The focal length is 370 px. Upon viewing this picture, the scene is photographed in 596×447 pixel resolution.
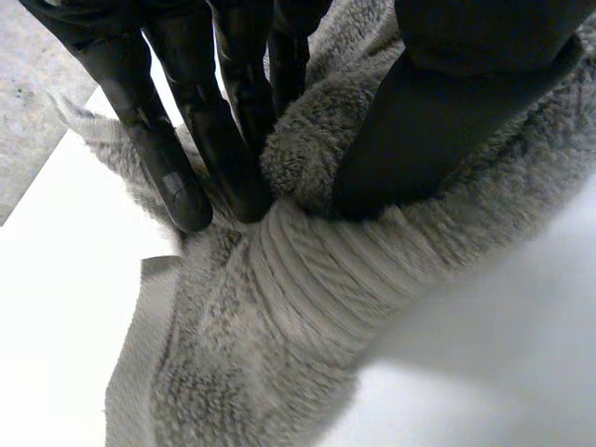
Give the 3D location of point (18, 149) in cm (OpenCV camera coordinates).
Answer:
(-41.4, -11.4, 53.4)

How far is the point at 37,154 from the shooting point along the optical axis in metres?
0.552

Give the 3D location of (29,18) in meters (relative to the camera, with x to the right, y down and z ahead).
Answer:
(-0.413, -0.320, 0.556)

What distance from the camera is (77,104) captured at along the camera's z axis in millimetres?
601

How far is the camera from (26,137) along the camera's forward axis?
1.781 ft

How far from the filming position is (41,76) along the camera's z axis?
56.3 cm

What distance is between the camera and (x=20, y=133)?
1.762 ft

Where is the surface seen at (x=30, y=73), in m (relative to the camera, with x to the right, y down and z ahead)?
(-0.409, -0.234, 0.552)

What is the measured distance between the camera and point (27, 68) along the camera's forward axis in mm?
549

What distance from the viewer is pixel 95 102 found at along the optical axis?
22.50 inches

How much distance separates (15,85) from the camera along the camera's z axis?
21.12 inches

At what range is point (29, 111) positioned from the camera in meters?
0.548
